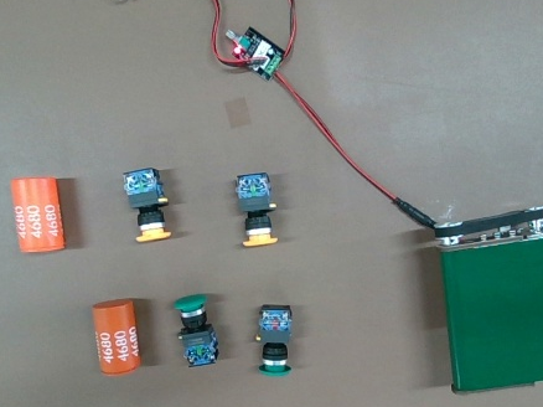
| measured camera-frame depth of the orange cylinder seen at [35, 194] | 517 mm |
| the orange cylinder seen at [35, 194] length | 80 mm |
